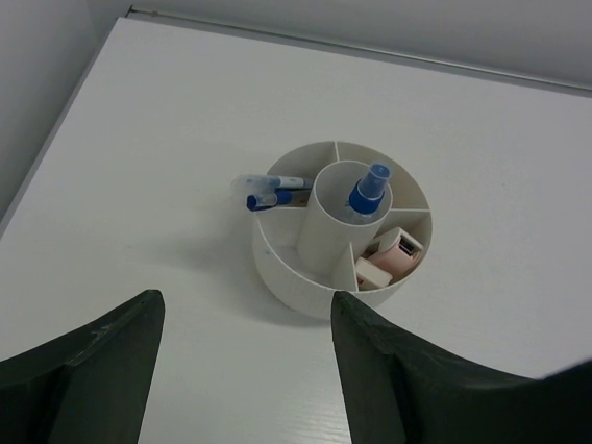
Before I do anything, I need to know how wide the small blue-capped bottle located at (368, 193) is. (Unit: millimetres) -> 22 millimetres
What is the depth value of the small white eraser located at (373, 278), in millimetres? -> 318 millimetres
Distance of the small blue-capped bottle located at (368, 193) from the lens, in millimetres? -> 287 millimetres
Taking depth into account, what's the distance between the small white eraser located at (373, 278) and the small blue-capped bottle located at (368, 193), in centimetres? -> 7.0 centimetres
